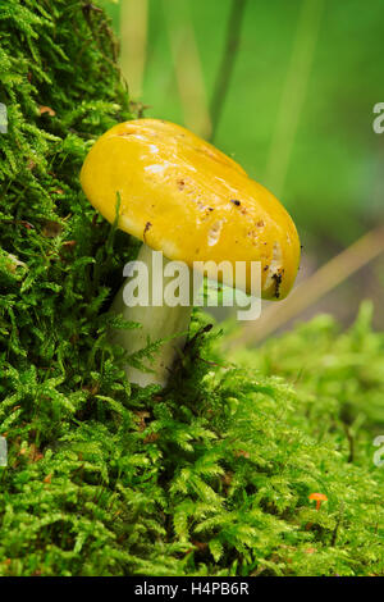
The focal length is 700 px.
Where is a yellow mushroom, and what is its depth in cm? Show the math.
Location: (186, 217)
Endpoints: (114, 127), (270, 299)
Size in the image = sqrt((270 - 114)**2 + (299 - 127)**2) = 232 px
Actual size ~ 5.8 cm
Depth = focal length * actual size / size in the image = 700 * 5.8 / 232 = 17.5 cm
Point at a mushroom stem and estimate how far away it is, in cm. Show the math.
Location: (152, 320)
Endpoints: (151, 249), (152, 383)
Size in the image = sqrt((152 - 151)**2 + (383 - 249)**2) = 134 px
Actual size ~ 3.8 cm
Depth = focal length * actual size / size in the image = 700 * 3.8 / 134 = 19.9 cm
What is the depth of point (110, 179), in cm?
17.6
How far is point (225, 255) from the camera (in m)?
0.172
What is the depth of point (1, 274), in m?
0.184
